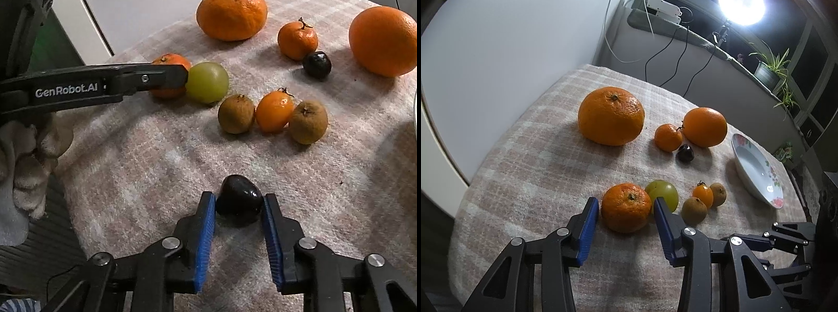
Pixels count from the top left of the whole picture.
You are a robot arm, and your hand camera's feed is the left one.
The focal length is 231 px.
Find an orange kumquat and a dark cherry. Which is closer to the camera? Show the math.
Orange kumquat: at (274, 112), depth ≈ 14.5 cm
Dark cherry: at (239, 200), depth ≈ 11.4 cm
Depths: 11.4 < 14.5
Closer: dark cherry
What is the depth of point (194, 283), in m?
0.06
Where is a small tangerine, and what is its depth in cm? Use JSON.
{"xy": [298, 40], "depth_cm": 18.1}
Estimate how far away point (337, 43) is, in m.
0.21
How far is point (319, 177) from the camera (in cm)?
13.0
